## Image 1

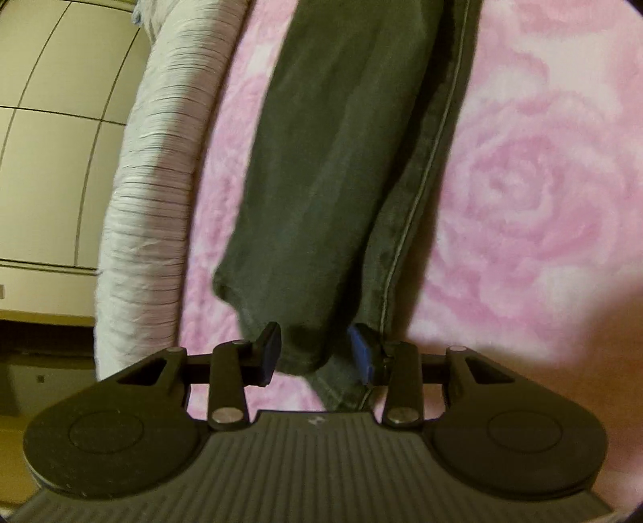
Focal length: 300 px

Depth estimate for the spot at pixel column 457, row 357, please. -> Looks like 0.088 m.
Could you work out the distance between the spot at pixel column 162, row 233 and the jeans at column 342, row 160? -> It comes to 0.291 m.
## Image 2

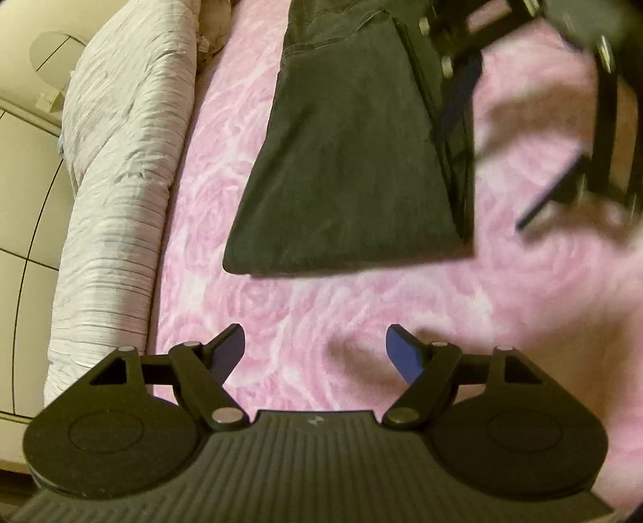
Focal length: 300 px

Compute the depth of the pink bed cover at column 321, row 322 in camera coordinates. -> I'd say 0.201 m.
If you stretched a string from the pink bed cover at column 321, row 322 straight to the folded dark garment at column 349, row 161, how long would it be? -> Around 0.121 m, point to point.
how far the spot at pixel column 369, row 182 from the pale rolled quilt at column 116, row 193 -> Roughly 0.376 m in a straight line.
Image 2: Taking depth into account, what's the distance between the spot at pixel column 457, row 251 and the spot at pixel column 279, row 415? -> That's roughly 0.138 m.
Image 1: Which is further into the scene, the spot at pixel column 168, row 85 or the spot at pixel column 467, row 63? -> That would be the spot at pixel column 168, row 85.
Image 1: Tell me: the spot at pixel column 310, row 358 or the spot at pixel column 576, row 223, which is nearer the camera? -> The spot at pixel column 576, row 223 sits closer.
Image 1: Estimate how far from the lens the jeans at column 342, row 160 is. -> Looks like 0.164 m.
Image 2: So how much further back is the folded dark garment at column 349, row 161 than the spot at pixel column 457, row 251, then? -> By about 0.059 m.
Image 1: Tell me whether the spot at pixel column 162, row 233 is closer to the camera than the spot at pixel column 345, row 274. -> No.
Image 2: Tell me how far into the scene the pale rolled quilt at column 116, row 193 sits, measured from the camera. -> I'd estimate 0.361 m.
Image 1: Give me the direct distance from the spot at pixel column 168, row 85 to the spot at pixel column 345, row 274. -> It's about 0.371 m.
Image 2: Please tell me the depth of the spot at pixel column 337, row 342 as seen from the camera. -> Around 0.190 m.
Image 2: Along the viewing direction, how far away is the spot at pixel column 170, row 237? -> 0.377 m, roughly.
